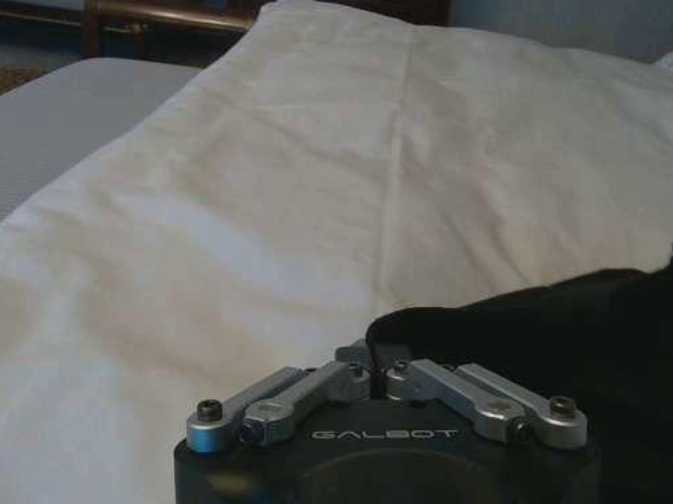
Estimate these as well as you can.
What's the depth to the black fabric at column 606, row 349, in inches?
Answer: 11.2 inches
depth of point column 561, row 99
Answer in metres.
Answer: 0.795 metres
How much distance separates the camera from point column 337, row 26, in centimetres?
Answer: 108.5 centimetres
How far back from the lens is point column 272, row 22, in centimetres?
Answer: 110.6 centimetres
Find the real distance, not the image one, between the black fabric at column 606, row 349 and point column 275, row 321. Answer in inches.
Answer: 7.2 inches
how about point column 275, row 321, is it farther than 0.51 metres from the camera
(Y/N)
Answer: N
